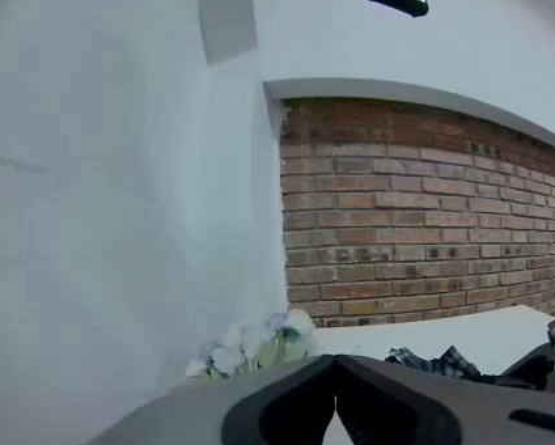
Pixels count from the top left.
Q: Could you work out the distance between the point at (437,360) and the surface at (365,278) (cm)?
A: Approximately 43.9 cm
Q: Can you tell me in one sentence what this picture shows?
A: A dark gripper pokes in at the bottom of an indoor view with pale flowers by a white wall, a recessed section of brick wall, and a white surface with a dark checked cloth on it.
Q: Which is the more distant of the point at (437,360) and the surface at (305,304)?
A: The surface at (305,304)
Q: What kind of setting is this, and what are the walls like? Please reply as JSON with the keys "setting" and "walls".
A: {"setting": "indoors", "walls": ["plain white wall", "exposed brick in a recess"]}
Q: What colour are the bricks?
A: Mostly reddish brown
